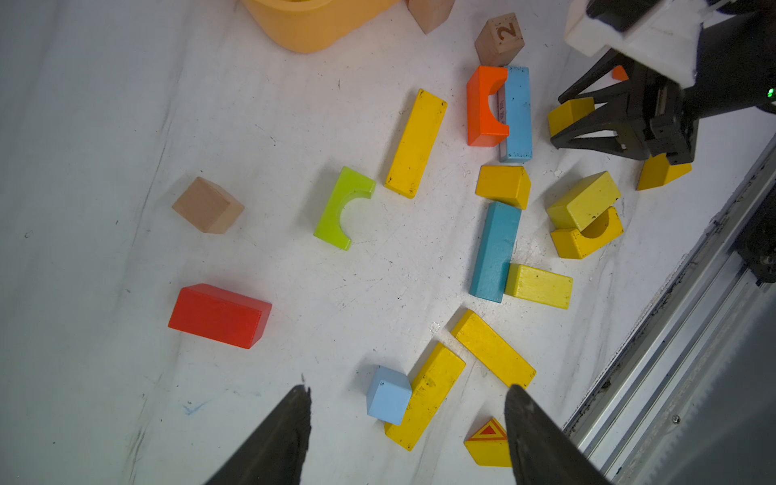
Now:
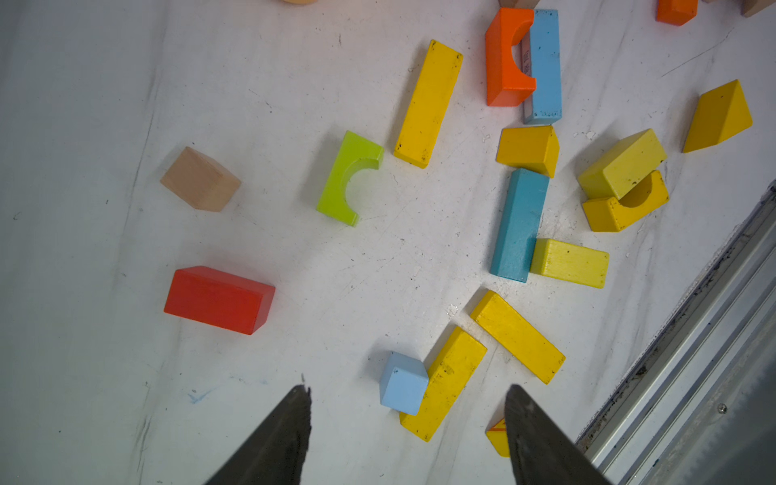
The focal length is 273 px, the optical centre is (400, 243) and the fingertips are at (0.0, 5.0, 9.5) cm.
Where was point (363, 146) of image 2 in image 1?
[357, 179]
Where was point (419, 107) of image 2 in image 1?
[408, 146]
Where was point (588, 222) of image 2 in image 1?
[556, 249]
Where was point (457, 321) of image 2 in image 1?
[439, 337]
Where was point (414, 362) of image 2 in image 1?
[399, 375]
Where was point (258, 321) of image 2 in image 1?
[256, 336]
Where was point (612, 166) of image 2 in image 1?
[574, 202]
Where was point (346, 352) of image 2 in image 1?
[336, 365]
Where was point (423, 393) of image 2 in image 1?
[407, 404]
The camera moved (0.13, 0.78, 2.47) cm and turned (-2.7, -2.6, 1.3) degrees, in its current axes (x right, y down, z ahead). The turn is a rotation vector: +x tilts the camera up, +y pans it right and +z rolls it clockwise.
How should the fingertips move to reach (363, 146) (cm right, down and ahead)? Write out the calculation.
Same point in image 1: (357, 179)
Lens distortion: small, but non-square pixels can throw off triangulation
Depth: about 20.0 cm
Right of the camera: about -2.7 cm
Down from the camera: about -6.7 cm
Offset = (right, down, depth) - fingertips = (-2.7, -6.7, 20.0) - (0.0, 5.0, 9.5) = (-2.7, -11.7, 10.5) cm
Would the fingertips close on that exact spot? no
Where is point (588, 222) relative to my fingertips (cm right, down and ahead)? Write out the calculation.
Same point in image 1: (556, 249)
Lens distortion: small
Corrected for the turn = (556, 249) rotated by (2.7, 2.6, -1.3) degrees = (573, 232)
Shift in x = 573 - 588 = -15 px
Pixels from centre = 573 - 400 = 173 px
Depth = (focal length * move right - pixels from centre * move ahead) / shift = (273 * 0.13 - 173 * 2.47) / (-15) = (35.49 - 427.31) / (-15) = -391.82 / (-15) = 26.1 cm
Right of the camera = (x - centre x) * depth / focal length = (588 - 400) * 26.1 / 273 = 18.0 cm
Down from the camera = (y - centre y) * depth / focal length = (222 - 243) * 26.1 / 273 = -2.0 cm
Offset = (right, down, depth) - fingertips = (18.0, -2.0, 26.1) - (0.0, 5.0, 9.5) = (18.0, -7.0, 16.6) cm
Would the fingertips close on that exact spot? no
